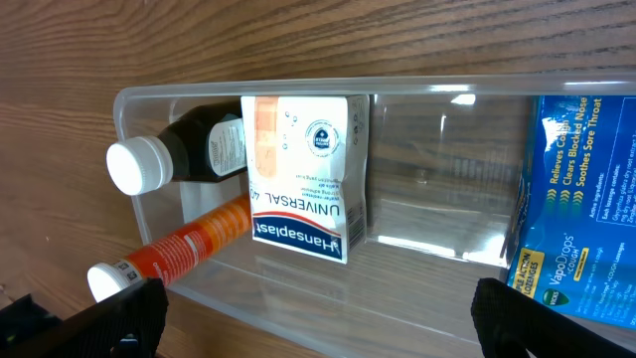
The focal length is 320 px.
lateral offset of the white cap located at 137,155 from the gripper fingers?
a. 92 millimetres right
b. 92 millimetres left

b

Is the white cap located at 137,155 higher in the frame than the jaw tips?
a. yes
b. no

a

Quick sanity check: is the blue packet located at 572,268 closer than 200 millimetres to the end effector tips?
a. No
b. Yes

b

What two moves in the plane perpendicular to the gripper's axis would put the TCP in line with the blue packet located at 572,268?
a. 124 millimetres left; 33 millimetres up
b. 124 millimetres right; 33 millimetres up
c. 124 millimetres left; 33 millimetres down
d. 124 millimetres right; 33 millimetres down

d

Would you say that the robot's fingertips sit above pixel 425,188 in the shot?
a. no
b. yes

a

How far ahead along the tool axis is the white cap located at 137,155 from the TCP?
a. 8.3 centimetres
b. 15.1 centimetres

a

